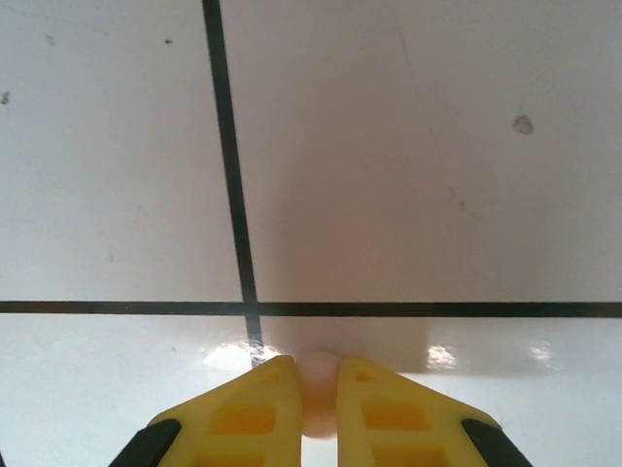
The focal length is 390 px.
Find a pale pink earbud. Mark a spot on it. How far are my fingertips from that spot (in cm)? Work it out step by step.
Where the fingertips would meet: at (319, 379), depth ≈ 9.3 cm
Pale pink earbud: at (317, 383), depth ≈ 9.3 cm
Forward = object depth - fingertip depth = 9.3 - 9.3 = 0.0 cm
Right of the fingertips ≈ 0.0 cm
Down from the fingertips ≈ 0.1 cm
Distance = √(forward² + right² + down²) = √(0.0² + 0.0² + 0.1²) = 0.1 cm
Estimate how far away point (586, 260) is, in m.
0.083
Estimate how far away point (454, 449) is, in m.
0.056
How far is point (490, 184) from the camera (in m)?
0.081
